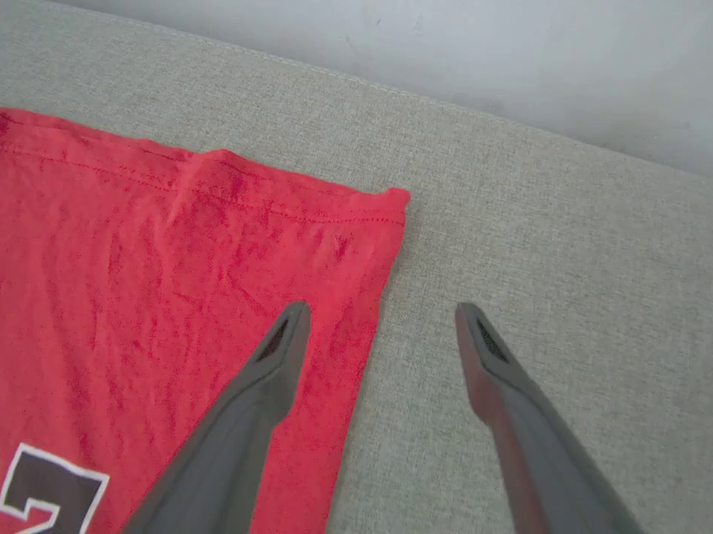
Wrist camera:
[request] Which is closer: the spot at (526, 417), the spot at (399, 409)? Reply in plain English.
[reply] The spot at (526, 417) and the spot at (399, 409) differ in depth, and the closer of them is the spot at (526, 417).
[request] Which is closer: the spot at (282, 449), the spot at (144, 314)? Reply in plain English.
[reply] The spot at (282, 449) and the spot at (144, 314) differ in depth, and the closer of them is the spot at (282, 449).
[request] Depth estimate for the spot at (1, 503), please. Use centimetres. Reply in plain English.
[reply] The depth at the spot at (1, 503) is 15.0 cm.
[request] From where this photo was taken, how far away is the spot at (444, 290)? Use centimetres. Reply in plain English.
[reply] Along the camera's viewing axis, the spot at (444, 290) is 15.5 cm out.
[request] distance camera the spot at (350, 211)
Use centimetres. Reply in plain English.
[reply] The spot at (350, 211) is at a depth of 17.2 cm.
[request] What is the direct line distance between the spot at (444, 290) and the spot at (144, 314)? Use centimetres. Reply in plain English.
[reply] As the crow flies, the spot at (444, 290) to the spot at (144, 314) is 13.3 cm.
